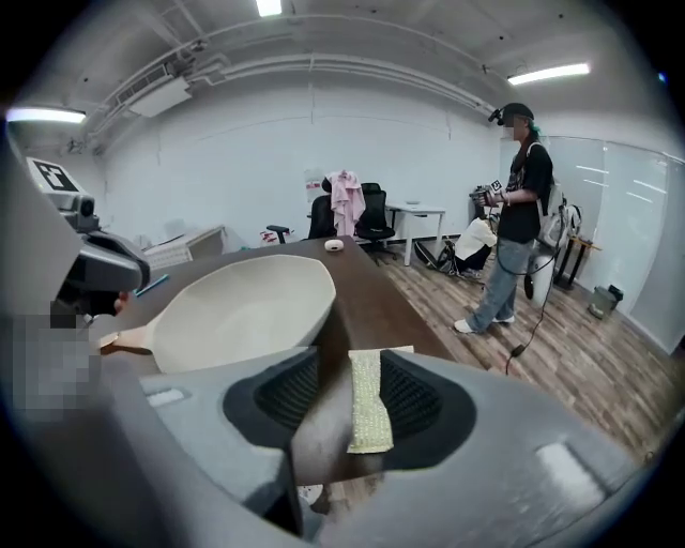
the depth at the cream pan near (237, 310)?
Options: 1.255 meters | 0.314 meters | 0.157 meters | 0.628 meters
0.314 meters

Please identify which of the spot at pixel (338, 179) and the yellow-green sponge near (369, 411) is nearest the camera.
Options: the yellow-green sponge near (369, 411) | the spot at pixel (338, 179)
the yellow-green sponge near (369, 411)

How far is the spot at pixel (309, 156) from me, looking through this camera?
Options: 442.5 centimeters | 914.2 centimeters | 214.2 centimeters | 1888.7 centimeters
214.2 centimeters

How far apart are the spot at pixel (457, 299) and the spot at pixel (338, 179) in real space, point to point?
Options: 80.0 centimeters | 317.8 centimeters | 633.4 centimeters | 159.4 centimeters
159.4 centimeters

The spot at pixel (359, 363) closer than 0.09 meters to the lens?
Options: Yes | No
No

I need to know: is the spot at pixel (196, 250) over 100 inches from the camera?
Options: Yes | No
No

